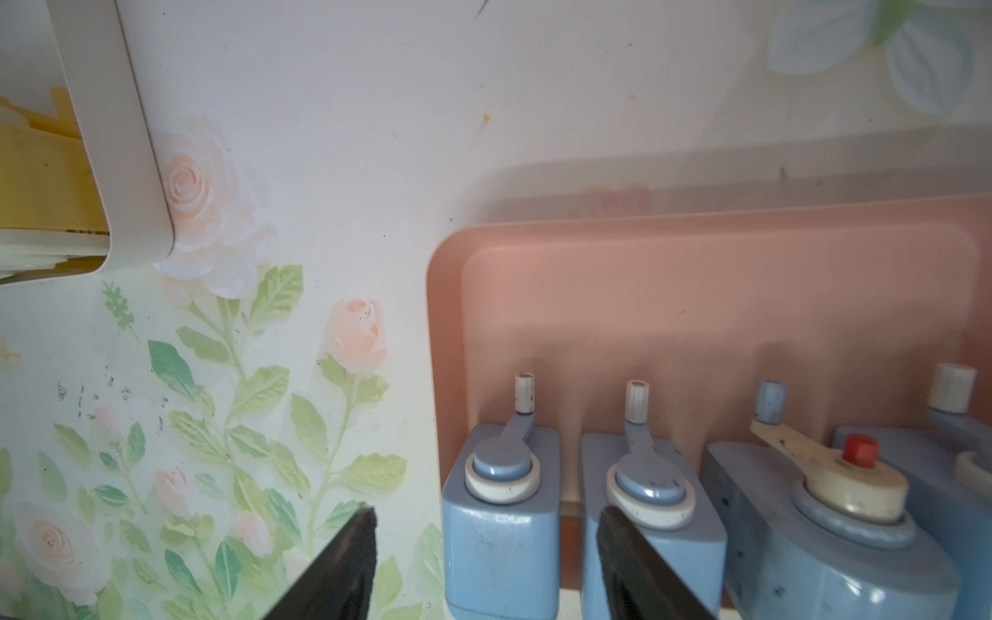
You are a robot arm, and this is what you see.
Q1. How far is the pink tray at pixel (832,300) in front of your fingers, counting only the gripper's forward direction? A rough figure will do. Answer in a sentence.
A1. In the pointing direction, the distance still to close between the jaws and the pink tray at pixel (832,300) is 0.10 m.

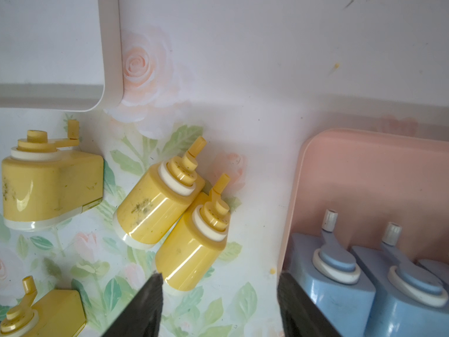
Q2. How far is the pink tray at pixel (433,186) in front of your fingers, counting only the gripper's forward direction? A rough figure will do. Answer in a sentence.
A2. In the pointing direction, the distance still to close between the jaws and the pink tray at pixel (433,186) is 0.11 m.

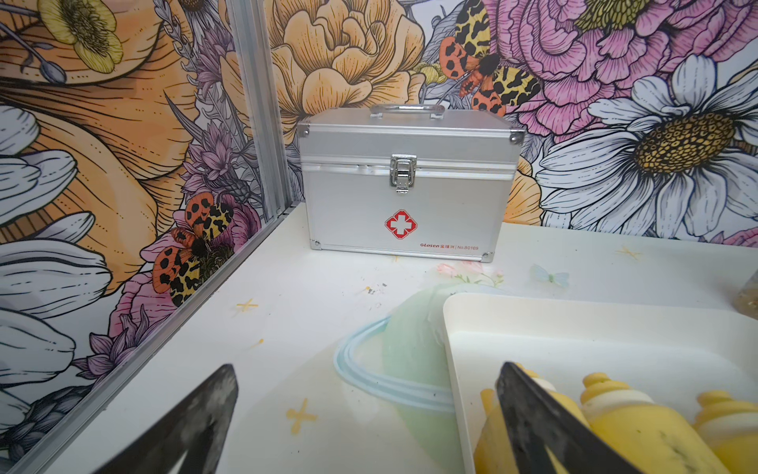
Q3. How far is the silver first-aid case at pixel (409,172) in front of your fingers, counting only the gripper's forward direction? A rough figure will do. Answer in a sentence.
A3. In the pointing direction, the distance still to close between the jaws and the silver first-aid case at pixel (409,172) is 0.23 m.

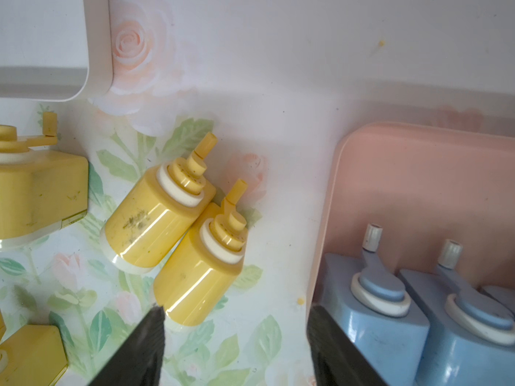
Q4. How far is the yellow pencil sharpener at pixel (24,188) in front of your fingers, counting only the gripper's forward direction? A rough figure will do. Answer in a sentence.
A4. In the pointing direction, the distance still to close between the jaws and the yellow pencil sharpener at pixel (24,188) is 0.10 m.

